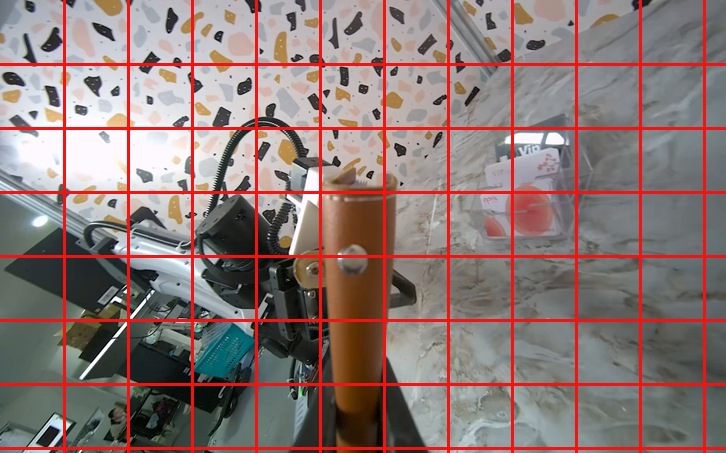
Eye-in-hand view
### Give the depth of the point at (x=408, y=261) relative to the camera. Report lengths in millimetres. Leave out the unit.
485

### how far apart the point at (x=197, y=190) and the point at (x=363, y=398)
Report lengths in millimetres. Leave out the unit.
802

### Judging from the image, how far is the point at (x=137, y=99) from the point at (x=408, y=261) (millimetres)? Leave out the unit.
762

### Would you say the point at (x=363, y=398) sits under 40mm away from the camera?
no

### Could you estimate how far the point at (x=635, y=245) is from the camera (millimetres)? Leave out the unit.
226

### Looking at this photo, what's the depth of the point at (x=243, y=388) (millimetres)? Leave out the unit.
761

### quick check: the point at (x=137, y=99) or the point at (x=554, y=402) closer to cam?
point at (x=554, y=402)

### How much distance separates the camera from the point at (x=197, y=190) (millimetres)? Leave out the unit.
706

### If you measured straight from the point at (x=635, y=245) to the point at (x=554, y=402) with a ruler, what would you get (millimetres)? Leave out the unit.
143

